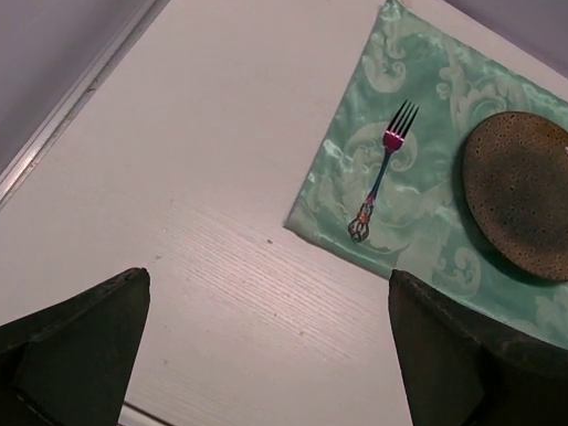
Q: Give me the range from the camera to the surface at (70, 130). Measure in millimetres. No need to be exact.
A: 466
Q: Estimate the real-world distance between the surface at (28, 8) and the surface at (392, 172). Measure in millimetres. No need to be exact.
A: 424
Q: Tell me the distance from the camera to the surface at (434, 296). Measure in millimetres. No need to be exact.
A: 114
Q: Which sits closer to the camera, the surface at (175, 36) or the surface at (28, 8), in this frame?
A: surface at (28, 8)
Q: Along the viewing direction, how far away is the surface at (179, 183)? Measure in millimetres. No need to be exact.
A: 477
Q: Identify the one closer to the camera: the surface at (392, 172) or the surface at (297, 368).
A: surface at (297, 368)
